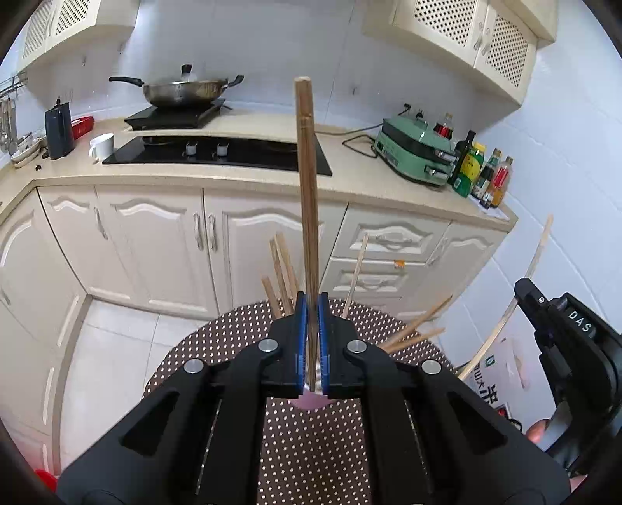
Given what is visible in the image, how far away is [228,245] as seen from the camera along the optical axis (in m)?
0.714

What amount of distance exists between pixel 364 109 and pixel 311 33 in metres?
0.438

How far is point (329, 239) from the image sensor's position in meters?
0.741

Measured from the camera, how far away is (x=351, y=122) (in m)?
1.028

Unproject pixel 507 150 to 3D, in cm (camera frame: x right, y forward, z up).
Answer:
(92.8, 80.4, 42.5)

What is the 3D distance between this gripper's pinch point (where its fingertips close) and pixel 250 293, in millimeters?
809

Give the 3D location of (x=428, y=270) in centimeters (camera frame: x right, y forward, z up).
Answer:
(48.1, 91.0, -12.5)

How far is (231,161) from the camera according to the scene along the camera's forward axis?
2.034ft

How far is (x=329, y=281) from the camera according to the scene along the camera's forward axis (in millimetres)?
874

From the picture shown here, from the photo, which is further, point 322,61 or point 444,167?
point 322,61

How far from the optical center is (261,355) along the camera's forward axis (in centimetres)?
7.3

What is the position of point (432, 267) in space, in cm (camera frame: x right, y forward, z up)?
(49.2, 90.0, -11.1)

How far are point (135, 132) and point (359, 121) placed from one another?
94.0 cm

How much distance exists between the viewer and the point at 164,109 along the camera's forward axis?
1.984 ft

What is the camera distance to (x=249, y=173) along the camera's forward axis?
0.596 metres

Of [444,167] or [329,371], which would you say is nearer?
[329,371]

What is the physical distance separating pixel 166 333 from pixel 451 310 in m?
1.497

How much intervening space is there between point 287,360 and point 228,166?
2.054ft

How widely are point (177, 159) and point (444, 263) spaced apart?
3.404 feet

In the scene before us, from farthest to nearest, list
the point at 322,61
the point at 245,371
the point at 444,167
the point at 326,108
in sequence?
1. the point at 326,108
2. the point at 322,61
3. the point at 444,167
4. the point at 245,371

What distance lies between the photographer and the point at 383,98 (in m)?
0.950

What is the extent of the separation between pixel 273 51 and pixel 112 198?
0.839 m

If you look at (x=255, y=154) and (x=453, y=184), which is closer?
(x=255, y=154)

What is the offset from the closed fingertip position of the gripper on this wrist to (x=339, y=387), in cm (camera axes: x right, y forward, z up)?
(0.9, -6.6, -1.2)

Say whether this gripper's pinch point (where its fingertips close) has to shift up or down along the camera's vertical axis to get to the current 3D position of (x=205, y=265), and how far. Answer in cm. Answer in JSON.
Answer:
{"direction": "down", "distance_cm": 5.4}

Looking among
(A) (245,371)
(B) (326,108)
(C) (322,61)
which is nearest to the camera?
(A) (245,371)

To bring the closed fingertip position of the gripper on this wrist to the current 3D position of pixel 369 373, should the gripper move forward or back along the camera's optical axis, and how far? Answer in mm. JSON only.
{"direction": "back", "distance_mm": 67}
